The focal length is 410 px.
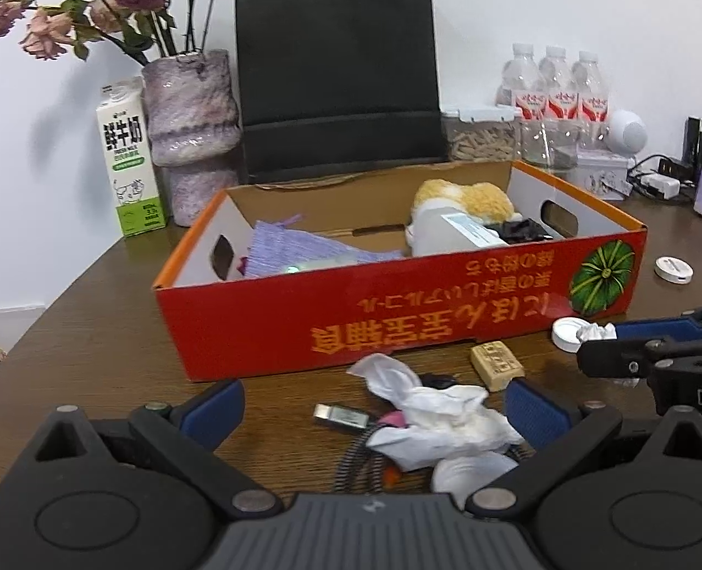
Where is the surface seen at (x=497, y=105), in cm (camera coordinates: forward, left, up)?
(57.3, -22.7, 28.4)

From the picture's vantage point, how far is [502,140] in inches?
19.97

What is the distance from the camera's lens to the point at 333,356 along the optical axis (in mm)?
252

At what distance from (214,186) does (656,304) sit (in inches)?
21.19

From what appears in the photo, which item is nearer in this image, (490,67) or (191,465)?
(191,465)

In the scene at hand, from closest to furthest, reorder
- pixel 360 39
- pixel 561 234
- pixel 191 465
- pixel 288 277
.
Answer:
pixel 191 465
pixel 288 277
pixel 561 234
pixel 360 39

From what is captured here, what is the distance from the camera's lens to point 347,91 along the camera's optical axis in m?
0.478

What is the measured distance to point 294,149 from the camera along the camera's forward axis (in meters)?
0.508

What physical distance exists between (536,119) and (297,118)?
1.150 feet

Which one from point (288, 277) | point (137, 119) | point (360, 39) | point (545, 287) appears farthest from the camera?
point (137, 119)

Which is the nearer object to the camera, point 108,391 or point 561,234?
point 108,391

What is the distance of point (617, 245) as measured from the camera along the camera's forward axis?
235mm

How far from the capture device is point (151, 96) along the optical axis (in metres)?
0.462

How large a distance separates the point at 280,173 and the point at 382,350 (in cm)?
34.4

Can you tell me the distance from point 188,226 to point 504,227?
1.425 ft

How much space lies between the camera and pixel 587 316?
0.262 metres

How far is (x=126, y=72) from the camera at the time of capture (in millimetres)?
545

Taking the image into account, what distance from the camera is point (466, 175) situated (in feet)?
1.429

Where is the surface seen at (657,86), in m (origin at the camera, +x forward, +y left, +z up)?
(0.546, -0.573, 0.378)

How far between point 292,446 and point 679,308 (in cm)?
31.6

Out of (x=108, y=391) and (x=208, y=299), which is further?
(x=108, y=391)

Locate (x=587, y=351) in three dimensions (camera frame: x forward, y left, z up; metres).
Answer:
(0.173, -0.114, -0.033)

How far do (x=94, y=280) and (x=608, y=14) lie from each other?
89.1cm
